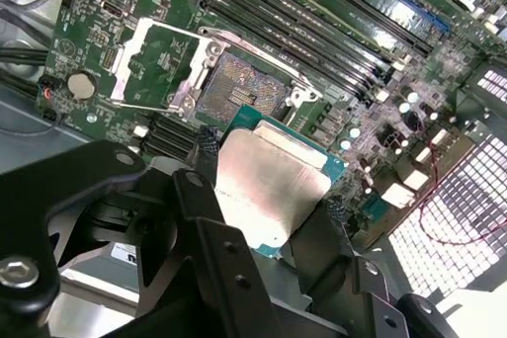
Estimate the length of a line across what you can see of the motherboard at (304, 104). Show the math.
Actual size ≈ 33.0 cm
Edge pixels: (39, 104), (456, 104)
Size in pixels = 456 - 39 = 417 px
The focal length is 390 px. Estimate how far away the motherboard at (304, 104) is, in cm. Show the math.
Distance from the camera = focal length * actual size / size in pixels = 390 * 33.0 / 417 = 30.9 cm
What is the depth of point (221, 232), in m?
0.090
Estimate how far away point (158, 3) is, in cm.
26.9
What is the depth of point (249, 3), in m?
0.265
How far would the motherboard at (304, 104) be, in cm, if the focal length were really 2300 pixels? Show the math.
Distance from the camera = focal length * actual size / size in pixels = 2300 * 33.0 / 417 = 182.0 cm
